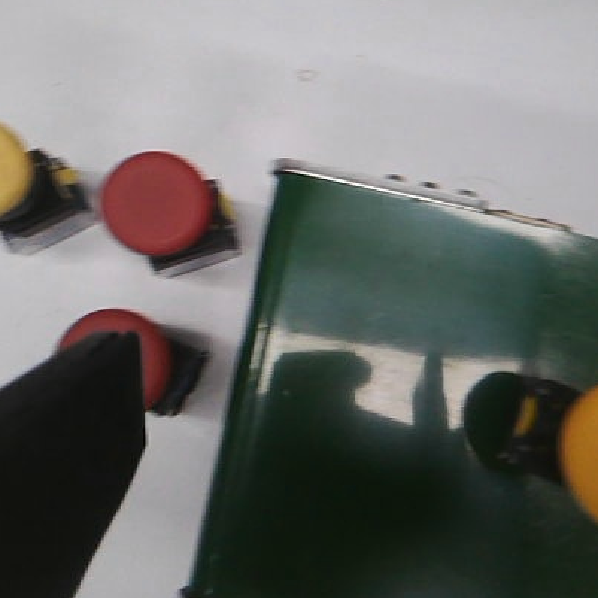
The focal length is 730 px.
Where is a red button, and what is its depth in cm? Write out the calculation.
Position in the image: (157, 197)
Endpoints: (118, 165), (194, 241)
Apparent span = sqrt((194 - 118)**2 + (241 - 165)**2) = 107 px
Real span ~ 4.0 cm
Depth = focal length * real span / apparent span = 730 * 4.0 / 107 = 27.3 cm
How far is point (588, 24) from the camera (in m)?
0.378
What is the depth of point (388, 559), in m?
0.247
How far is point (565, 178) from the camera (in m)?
0.351
